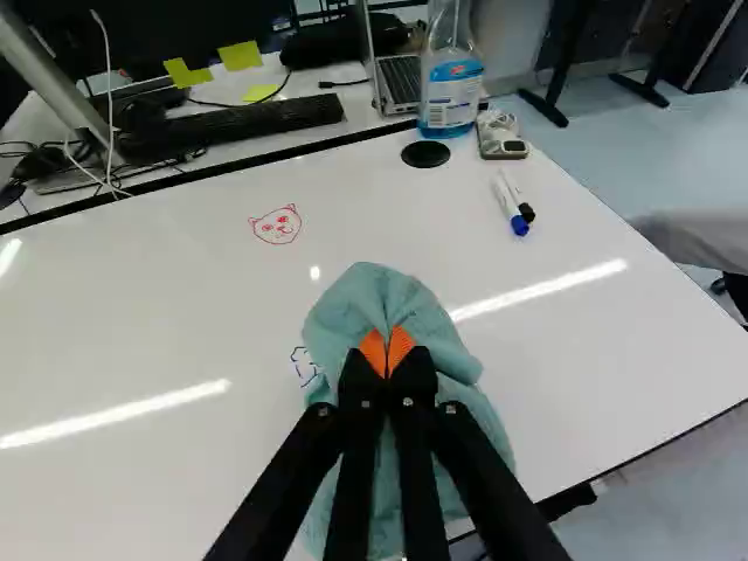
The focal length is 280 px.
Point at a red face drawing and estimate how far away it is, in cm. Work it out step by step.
Position in the image: (276, 223)
Edge pixels: (255, 235), (300, 219)
Size in pixels = sqrt((300 - 255)^2 + (235 - 219)^2) = 48 px
Real size: about 7.2 cm
Depth = focal length * real size / size in pixels = 280 * 7.2 / 48 = 42.0 cm
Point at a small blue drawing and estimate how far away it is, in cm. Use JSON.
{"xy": [303, 365], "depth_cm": 30.3}
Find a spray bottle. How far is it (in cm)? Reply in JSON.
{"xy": [451, 70], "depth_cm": 44.8}
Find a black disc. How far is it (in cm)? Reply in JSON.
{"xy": [426, 154], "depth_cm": 50.9}
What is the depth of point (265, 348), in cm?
31.6
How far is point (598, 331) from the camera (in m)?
0.30
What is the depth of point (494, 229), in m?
0.40
